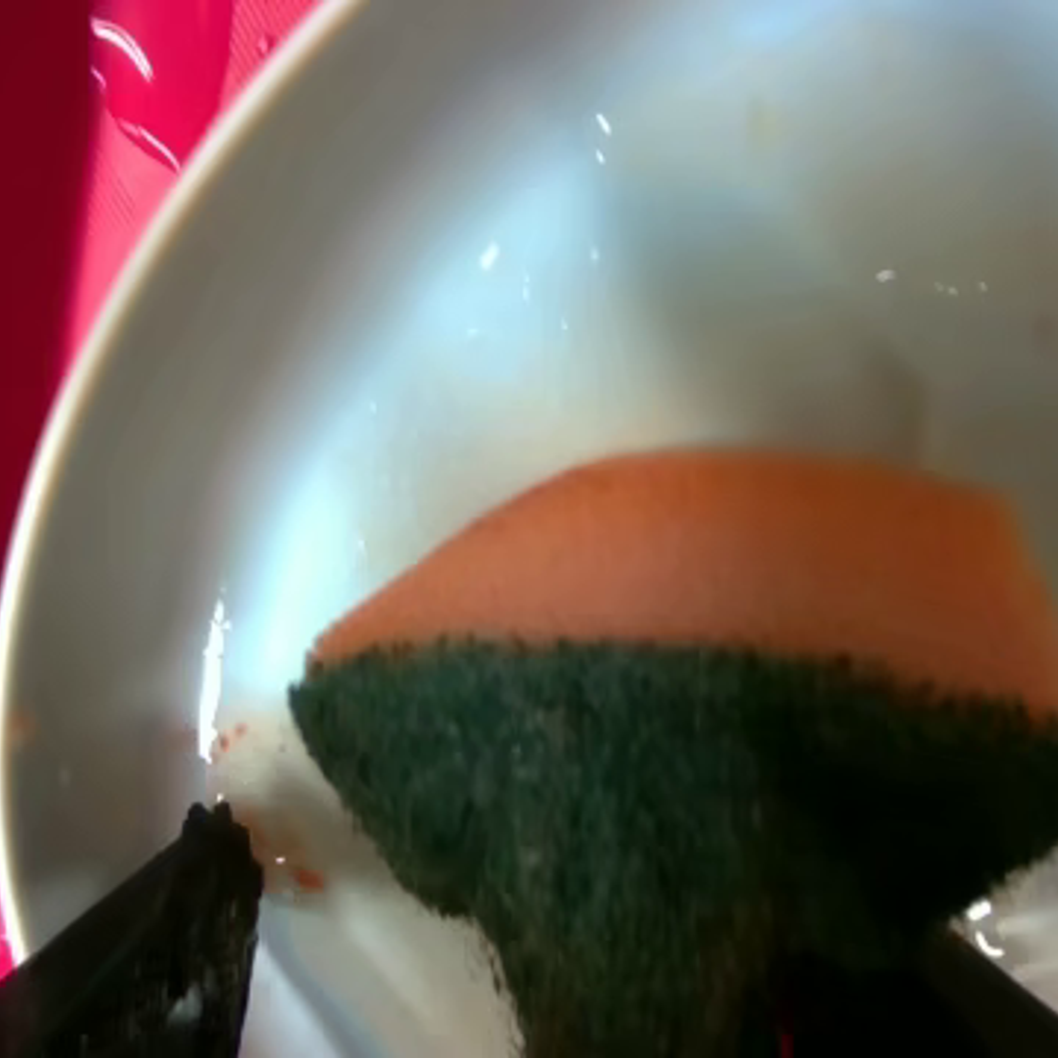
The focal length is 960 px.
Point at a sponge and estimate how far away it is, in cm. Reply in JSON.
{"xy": [683, 721], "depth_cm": 7.8}
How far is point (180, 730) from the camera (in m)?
0.088
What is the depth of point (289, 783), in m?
0.091
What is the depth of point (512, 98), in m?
0.072
